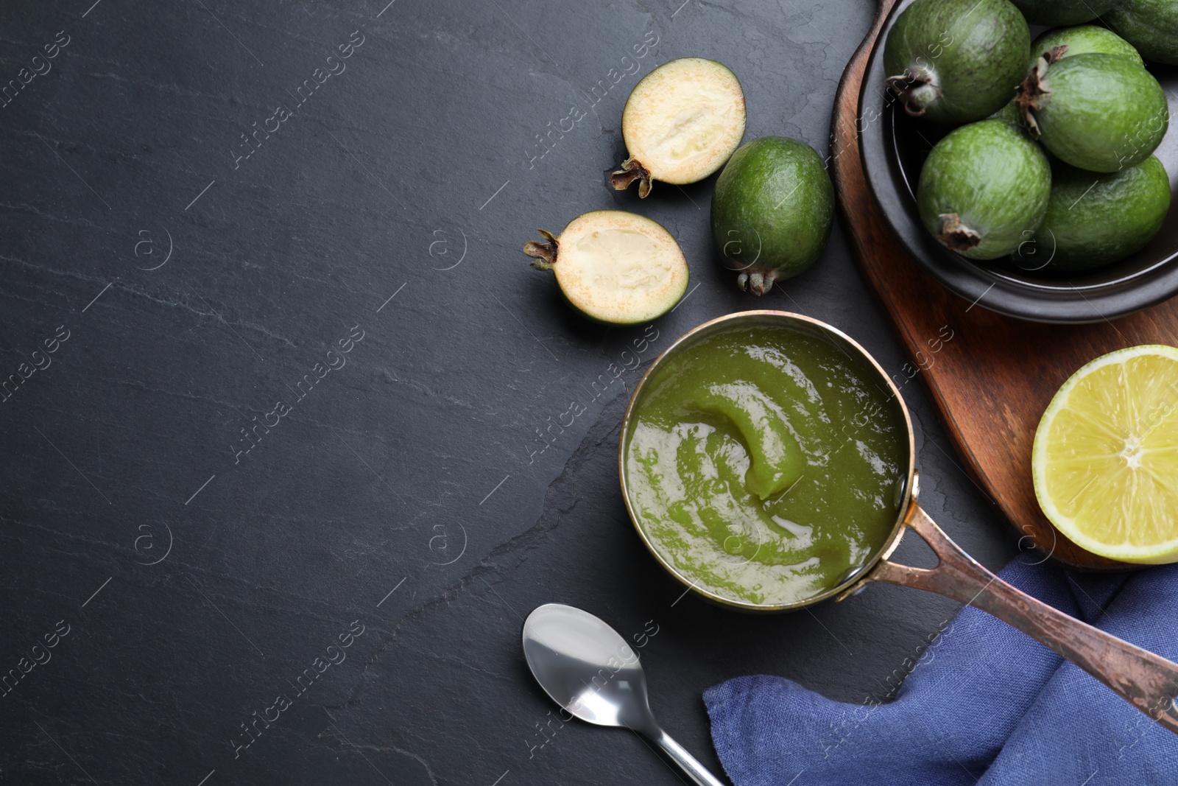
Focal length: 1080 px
Query: Of the spot at pixel <972, 118> and the spot at pixel <99, 335>, which is a longer way from the camera?
Result: the spot at pixel <99, 335>
Query: Ranking the green feijoa jam seen at <765, 463> and the spot at pixel <244, 60> by distance from the camera, which comes out farther?
Result: the spot at pixel <244, 60>
Query: Guess how far the halved feijoa fruit seen at <614, 265> is from the lens. A rough figure will do.
Result: about 14 inches
Query: What's the distance from my viewpoint to the spot at pixel <302, 1>? A rough figure will do.
Result: about 15 inches
